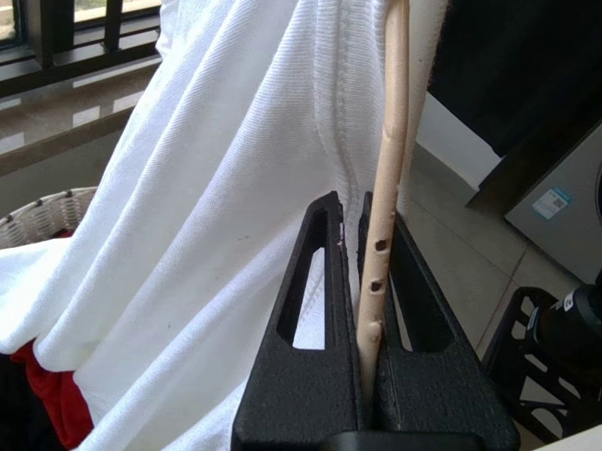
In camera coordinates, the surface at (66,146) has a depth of 33.3 in.
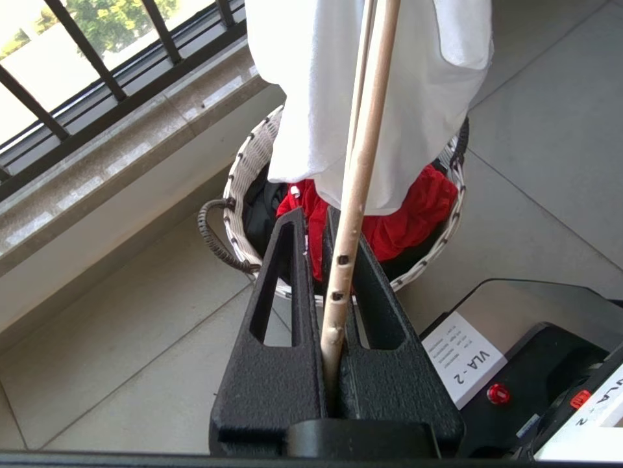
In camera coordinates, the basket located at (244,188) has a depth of 29.0 in.
